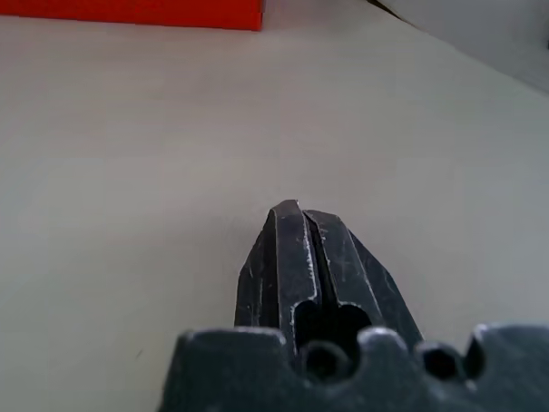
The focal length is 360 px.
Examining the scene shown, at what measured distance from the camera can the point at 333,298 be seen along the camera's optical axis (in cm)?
6.2

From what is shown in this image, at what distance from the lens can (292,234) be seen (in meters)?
0.073

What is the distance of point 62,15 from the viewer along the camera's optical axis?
182 millimetres

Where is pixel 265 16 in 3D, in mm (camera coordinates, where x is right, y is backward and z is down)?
(-5, -187, -100)

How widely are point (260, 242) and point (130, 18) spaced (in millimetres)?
165

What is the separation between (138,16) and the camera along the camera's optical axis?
0.180 meters

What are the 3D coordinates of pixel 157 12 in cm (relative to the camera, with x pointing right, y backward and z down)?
(-5.9, -17.7, -9.7)

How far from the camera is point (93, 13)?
0.180m

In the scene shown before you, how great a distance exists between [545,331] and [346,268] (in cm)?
3.1

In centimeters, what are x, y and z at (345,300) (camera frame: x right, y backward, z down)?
(1.2, -6.1, 1.6)

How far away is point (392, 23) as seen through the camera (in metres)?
0.187

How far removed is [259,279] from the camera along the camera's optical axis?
0.066m

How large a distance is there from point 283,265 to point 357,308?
0.049 ft

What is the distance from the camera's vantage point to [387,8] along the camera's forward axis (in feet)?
0.645

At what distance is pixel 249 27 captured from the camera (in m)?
0.178
